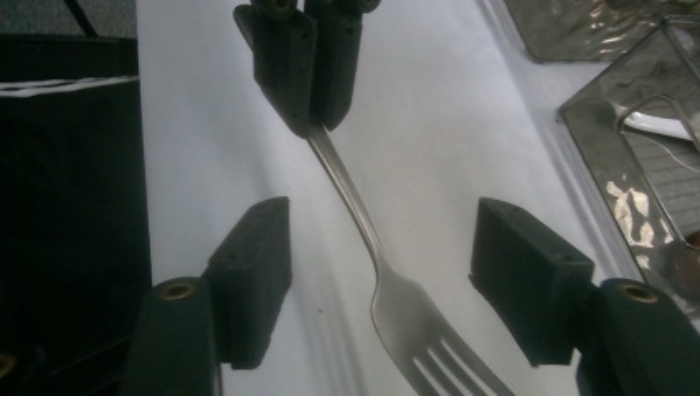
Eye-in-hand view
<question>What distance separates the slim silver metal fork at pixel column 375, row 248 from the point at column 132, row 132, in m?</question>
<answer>~0.201 m</answer>
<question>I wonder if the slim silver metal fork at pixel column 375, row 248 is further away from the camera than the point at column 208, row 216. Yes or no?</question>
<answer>no</answer>
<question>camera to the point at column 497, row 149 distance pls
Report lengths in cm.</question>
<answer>It's 22.8 cm away.</answer>
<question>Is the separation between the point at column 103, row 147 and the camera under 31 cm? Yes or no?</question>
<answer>yes</answer>
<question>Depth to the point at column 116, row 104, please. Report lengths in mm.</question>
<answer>245 mm from the camera.</answer>
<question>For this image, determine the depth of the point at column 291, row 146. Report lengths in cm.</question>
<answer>About 19.5 cm from the camera.</answer>
